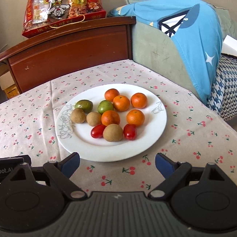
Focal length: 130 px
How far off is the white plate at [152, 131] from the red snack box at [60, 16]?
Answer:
Roughly 24.0 inches.
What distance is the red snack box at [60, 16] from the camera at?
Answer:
Roughly 17.2 inches.
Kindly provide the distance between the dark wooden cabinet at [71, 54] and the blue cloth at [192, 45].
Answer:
Roughly 14.3 inches.
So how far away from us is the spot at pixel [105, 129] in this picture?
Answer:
Roughly 8.0 inches.
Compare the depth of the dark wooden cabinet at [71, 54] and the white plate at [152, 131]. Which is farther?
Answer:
The dark wooden cabinet.
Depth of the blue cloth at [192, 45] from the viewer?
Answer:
Roughly 8.5 inches.
